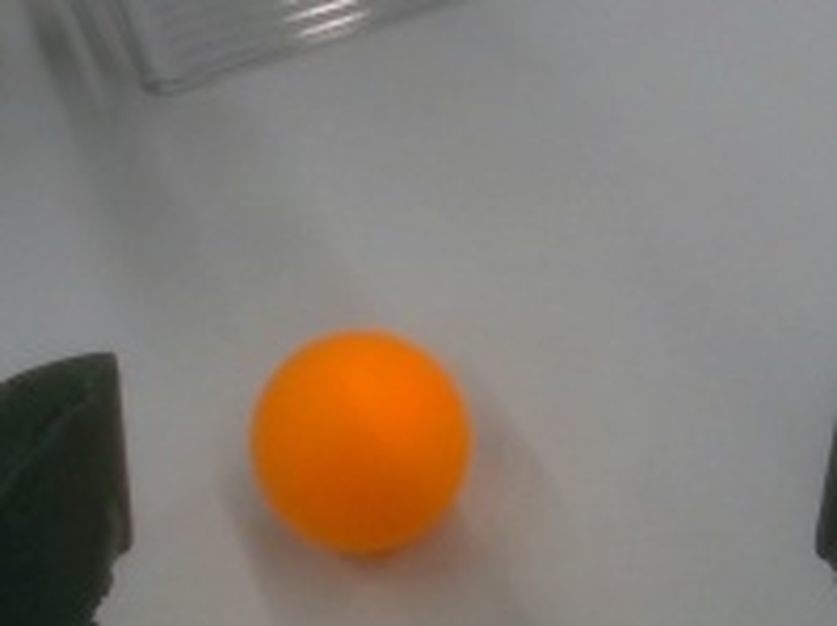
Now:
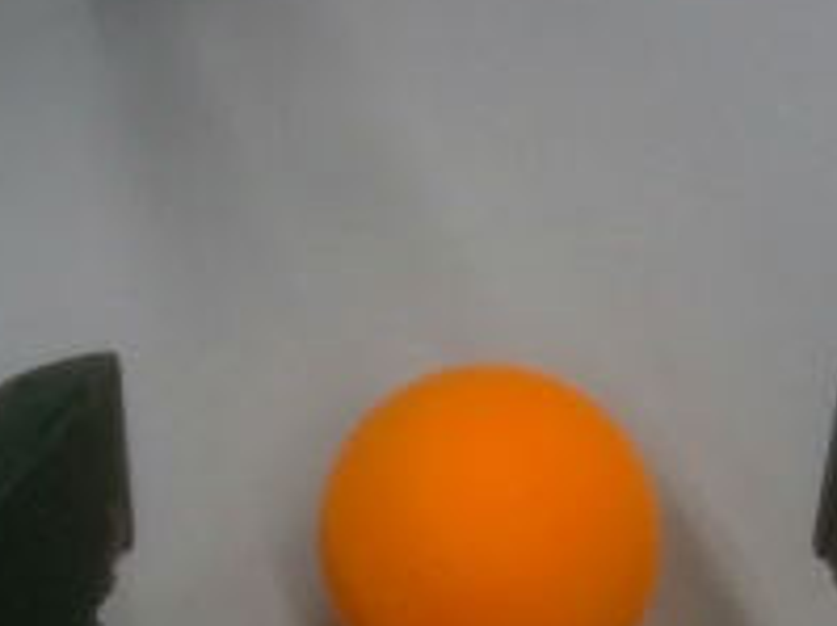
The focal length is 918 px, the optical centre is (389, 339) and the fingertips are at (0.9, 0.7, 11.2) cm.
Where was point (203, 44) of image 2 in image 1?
[156, 144]
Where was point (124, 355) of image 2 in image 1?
[119, 355]
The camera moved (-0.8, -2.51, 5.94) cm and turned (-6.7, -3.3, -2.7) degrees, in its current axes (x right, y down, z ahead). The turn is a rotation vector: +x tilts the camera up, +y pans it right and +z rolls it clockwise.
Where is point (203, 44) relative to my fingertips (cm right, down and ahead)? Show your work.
In image 1: (156, 144)
Lens distortion: small
With the camera's turn undone = (156, 144) rotated by (6.7, 3.3, 2.7) degrees = (217, 22)
Shift in y = 22 - 44 = -22 px
Pixels from centre = 22 - 339 = -317 px
Depth = (focal length × move down - pixels from centre × move ahead) / shift = (918 × (-2.51) - (-317) × 5.94) / (-22) = (-2304.18 - (-1882.98)) / (-22) = -421.2 / (-22) = 19.1 cm
Right of the camera = (x - centre x) × depth / focal length = (203 - 389) × 19.1 / 918 = -3.9 cm
Down from the camera = (y - centre y) × depth / focal length = (44 - 339) × 19.1 / 918 = -6.1 cm
Offset = (right, down, depth) - fingertips = (-3.9, -6.1, 19.1) - (0.9, 0.7, 11.2) = (-4.8, -6.8, 7.9) cm
Between the fingers? no
